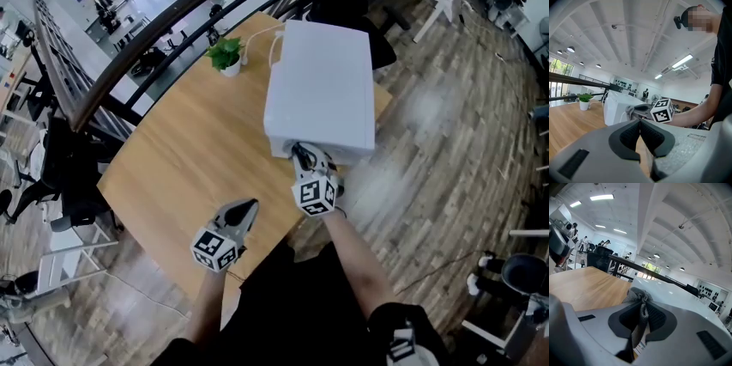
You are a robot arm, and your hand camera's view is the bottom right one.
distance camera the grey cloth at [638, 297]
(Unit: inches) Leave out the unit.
4.0
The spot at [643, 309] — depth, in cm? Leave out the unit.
9.1
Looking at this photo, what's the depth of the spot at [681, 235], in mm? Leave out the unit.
2403
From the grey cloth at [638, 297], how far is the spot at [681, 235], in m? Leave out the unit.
4.223
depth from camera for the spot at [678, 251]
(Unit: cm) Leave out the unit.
393.1
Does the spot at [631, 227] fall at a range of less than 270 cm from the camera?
No.
